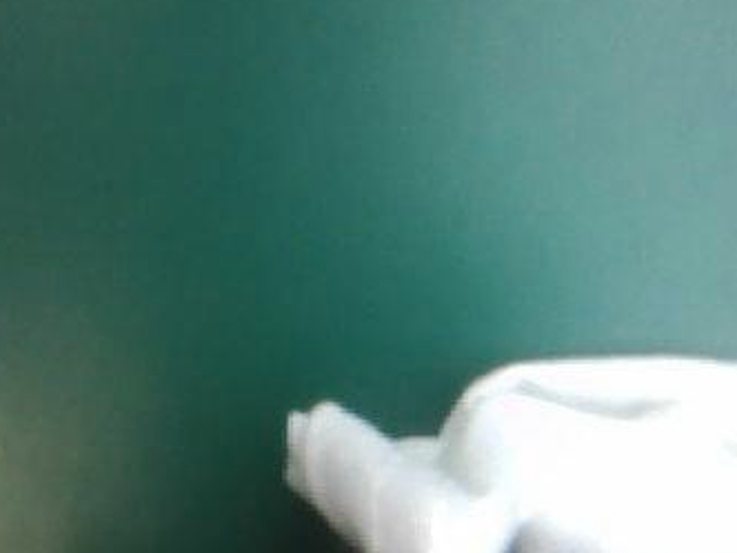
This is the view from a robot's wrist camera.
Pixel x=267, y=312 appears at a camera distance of 12.9 cm.
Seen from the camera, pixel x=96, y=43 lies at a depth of 13.1 cm.
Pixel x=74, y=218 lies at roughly 13.1 cm from the camera.
